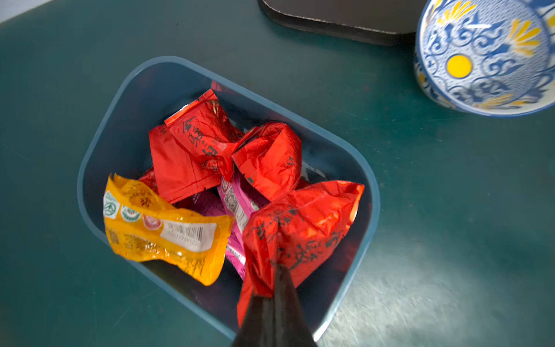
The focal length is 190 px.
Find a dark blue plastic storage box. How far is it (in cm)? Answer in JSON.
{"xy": [129, 120], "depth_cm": 18.4}
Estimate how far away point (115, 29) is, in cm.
25.6
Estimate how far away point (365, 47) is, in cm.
21.1
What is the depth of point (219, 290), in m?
0.176
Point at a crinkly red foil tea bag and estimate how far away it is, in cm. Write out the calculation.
Location: (303, 216)
Opposite edges: (267, 205), (312, 272)
Size in pixels = sqrt((312 - 267)^2 + (272 - 205)^2) = 81 px
Real size: about 4.0 cm
Distance = focal length * real size / size in pixels = 190 * 4.0 / 81 = 9.4 cm
